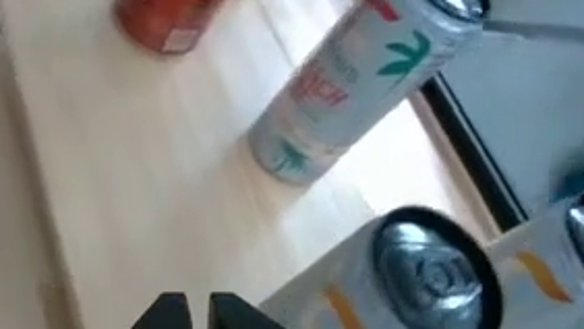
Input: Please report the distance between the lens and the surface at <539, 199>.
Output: Maybe 220.1 cm.
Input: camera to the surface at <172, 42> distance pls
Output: About 43.8 cm from the camera.
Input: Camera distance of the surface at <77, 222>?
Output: Roughly 35.3 cm from the viewpoint.
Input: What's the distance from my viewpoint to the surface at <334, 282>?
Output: The camera is 24.4 cm from the surface at <334, 282>.
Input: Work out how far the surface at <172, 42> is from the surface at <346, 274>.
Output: I'd say 25.0 cm.
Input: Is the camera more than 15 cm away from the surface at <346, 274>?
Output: yes
